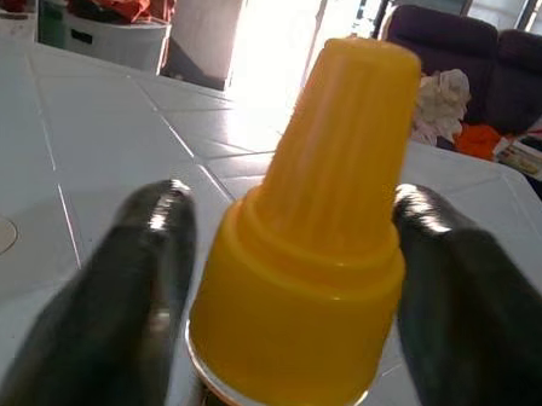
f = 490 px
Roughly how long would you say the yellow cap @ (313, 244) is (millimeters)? I'd put the yellow cap @ (313, 244) at 53 mm.
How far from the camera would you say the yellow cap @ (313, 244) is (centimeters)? I'd say 6.5 cm.
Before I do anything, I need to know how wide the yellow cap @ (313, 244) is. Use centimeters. 2.4 cm
